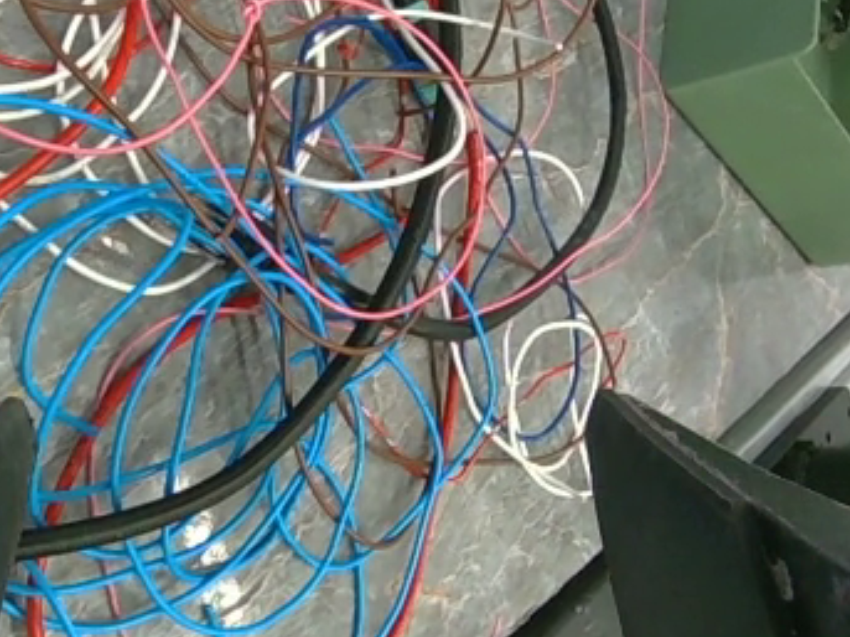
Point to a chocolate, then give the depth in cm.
I don't see any chocolate in this image.

